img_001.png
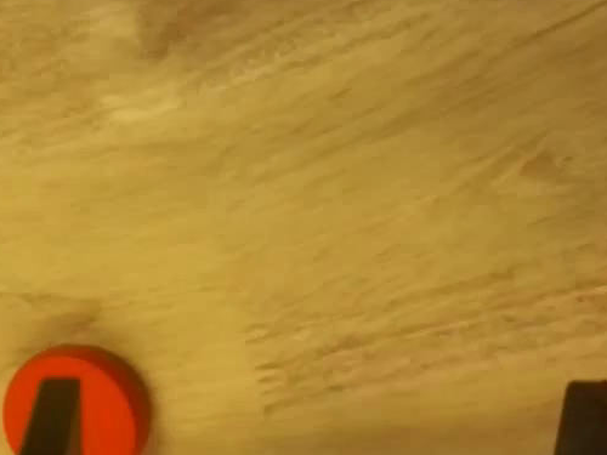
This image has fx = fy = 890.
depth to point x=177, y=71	20.0 centimeters
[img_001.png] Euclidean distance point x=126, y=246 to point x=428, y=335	7.1 centimeters
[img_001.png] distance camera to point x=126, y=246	20.8 centimeters
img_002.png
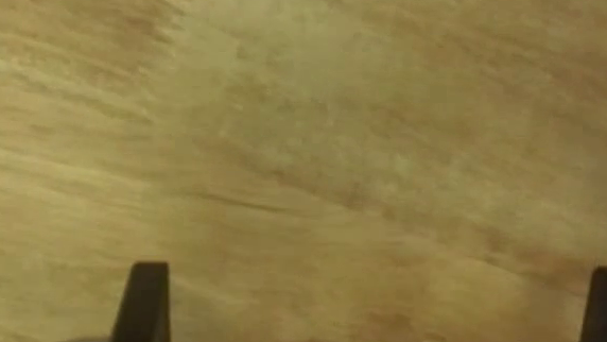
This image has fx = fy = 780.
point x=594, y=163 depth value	17.6 centimeters
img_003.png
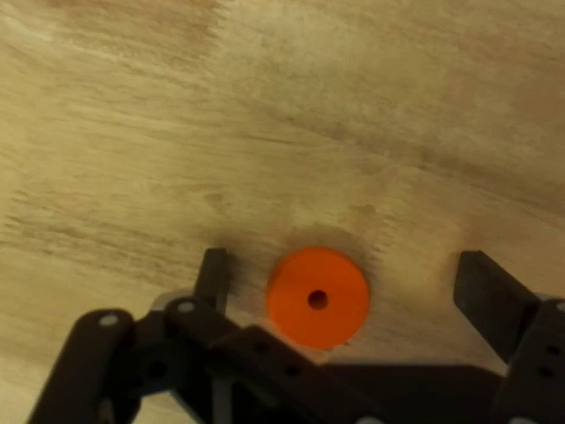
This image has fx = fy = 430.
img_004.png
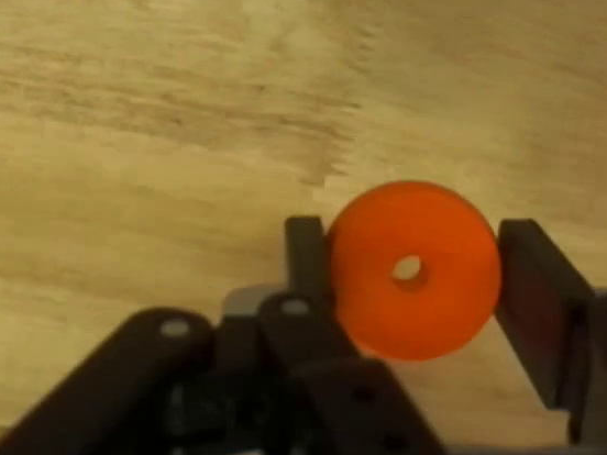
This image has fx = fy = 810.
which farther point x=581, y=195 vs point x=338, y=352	Point x=581, y=195
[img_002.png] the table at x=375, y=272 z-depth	17.4 centimeters
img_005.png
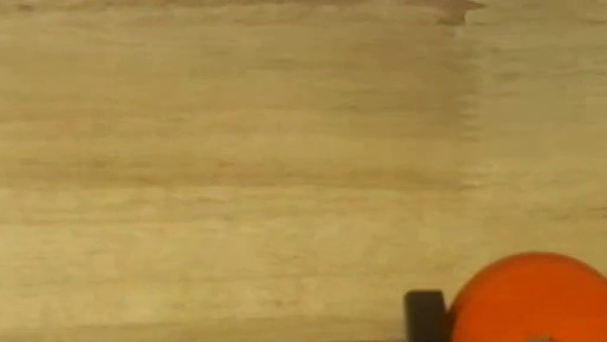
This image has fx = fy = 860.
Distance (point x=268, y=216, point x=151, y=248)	3.2 centimeters
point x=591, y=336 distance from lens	15.6 centimeters
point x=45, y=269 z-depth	22.8 centimeters
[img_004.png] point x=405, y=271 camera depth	16.8 centimeters
